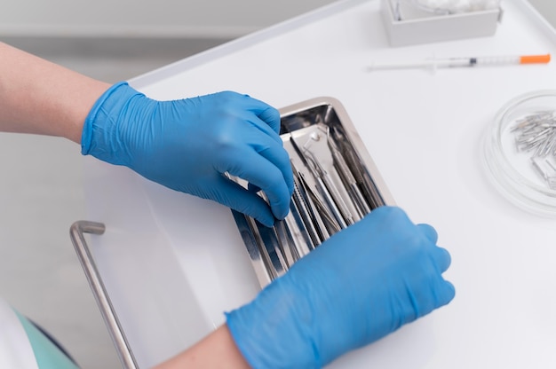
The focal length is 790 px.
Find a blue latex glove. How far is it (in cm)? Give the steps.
Pixel: (195, 146)
Endpoints: (87, 116), (291, 173)
Apparent span = √((291 − 87)² + (173 − 116)²) = 212 px
Real span ≈ 17.0 cm
Depth = focal length × real span ÷ apparent span = 790 × 17.0 ÷ 212 = 63.3 cm
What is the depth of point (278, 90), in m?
0.715
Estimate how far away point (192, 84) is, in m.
0.727
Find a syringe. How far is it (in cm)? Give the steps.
Pixel: (463, 61)
Endpoints: (369, 66), (550, 58)
Apparent span = √((550 − 369)² + (66 − 58)²) = 181 px
Real span ≈ 16.2 cm
Depth = focal length × real span ÷ apparent span = 790 × 16.2 ÷ 181 = 70.7 cm
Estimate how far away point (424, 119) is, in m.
0.682
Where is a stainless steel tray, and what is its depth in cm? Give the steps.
Pixel: (317, 186)
Endpoints: (264, 286), (347, 115)
Apparent span = √((347 − 264)² + (286 − 115)²) = 190 px
Real span ≈ 15.6 cm
Depth = focal length × real span ÷ apparent span = 790 × 15.6 ÷ 190 = 64.9 cm
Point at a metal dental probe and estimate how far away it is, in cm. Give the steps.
Pixel: (321, 186)
Endpoints: (291, 137), (345, 227)
Apparent span = √((345 − 291)² + (227 − 137)²) = 105 px
Real span ≈ 8.6 cm
Depth = focal length × real span ÷ apparent span = 790 × 8.6 ÷ 105 = 64.7 cm
